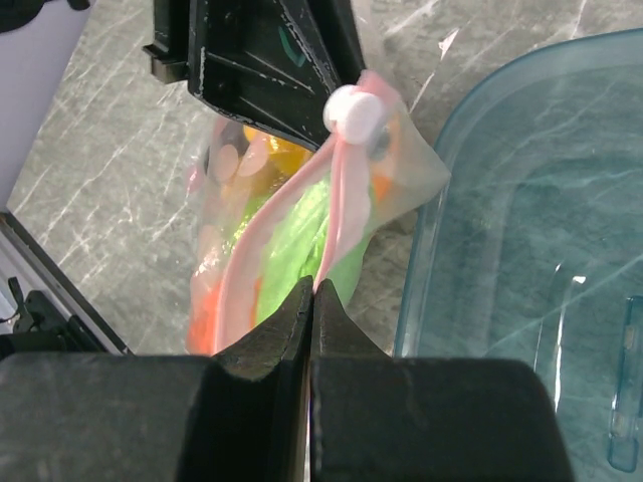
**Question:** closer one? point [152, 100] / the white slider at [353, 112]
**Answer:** the white slider at [353, 112]

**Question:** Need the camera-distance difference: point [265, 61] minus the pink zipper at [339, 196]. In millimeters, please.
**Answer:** 43mm

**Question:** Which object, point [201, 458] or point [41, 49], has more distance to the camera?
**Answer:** point [41, 49]

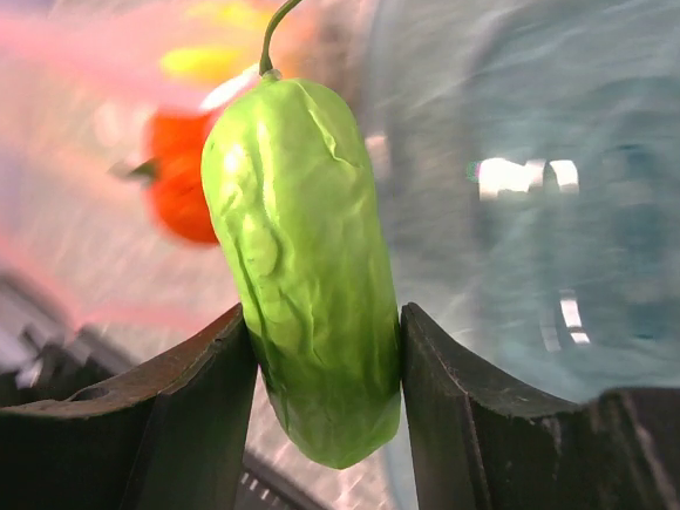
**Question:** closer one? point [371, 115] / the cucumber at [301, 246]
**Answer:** the cucumber at [301, 246]

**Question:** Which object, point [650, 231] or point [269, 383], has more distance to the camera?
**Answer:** point [650, 231]

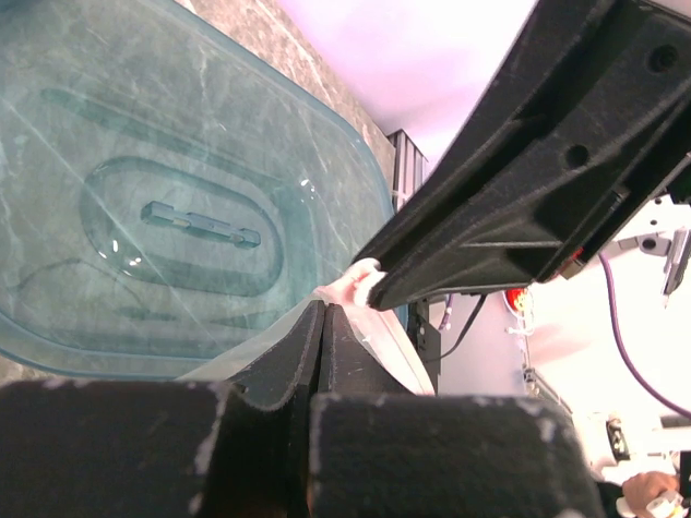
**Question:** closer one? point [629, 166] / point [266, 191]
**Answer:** point [629, 166]

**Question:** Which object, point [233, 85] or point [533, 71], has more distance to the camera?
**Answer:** point [233, 85]

